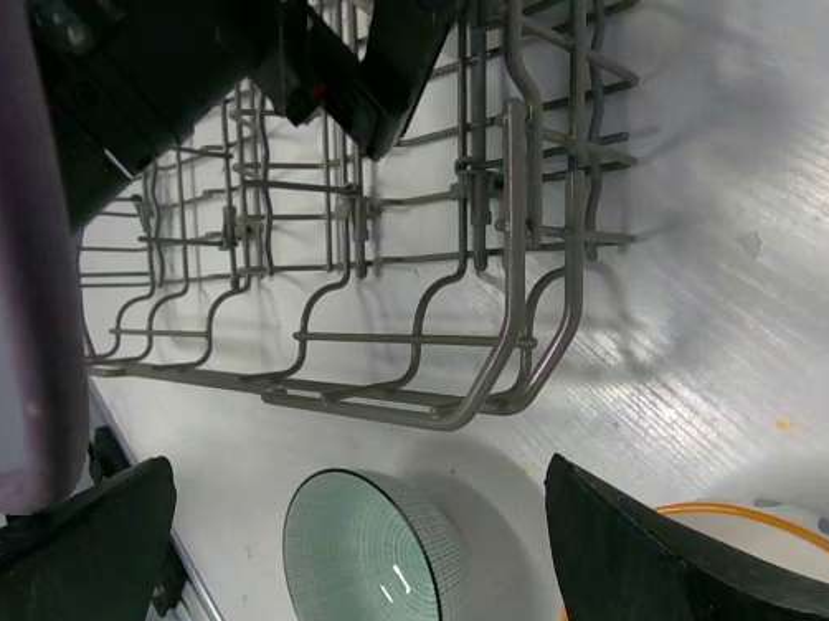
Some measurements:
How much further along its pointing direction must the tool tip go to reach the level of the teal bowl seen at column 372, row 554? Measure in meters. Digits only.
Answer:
0.078
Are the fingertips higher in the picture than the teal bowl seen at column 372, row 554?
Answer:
yes
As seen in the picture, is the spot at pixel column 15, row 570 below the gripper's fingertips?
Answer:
yes
